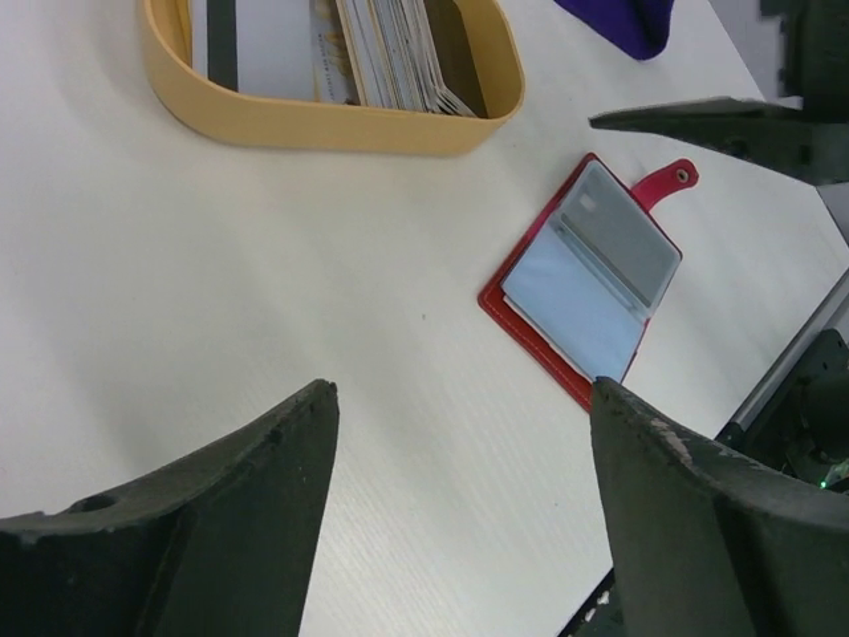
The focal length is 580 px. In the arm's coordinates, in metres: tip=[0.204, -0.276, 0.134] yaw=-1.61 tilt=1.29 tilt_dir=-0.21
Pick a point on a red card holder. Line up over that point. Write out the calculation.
Red card holder: at (673, 178)
Going straight down, the gripper lands at: (322, 452)
Offset right in the picture ≈ 0.221 m
Offset up in the picture ≈ 0.197 m
Picture right, in the arm's axes = (cos(yaw), sin(yaw)) = (cos(-1.61), sin(-1.61)) = (-0.039, -0.999)
Picture up, in the arm's axes = (-sin(yaw), cos(yaw)) = (0.999, -0.039)
Move = offset right × picture right + offset up × picture up = 0.221 × (-0.039, -0.999) + 0.197 × (0.999, -0.039) = (0.188, -0.228) m
New position = tip + move = (0.204, -0.276) + (0.188, -0.228) = (0.392, -0.504) m
Distance to move = √(0.188² + (-0.228)²) = 0.296 m
Lined up before moving (within 0.02 m)? 0.296 ≥ 0.02, so no
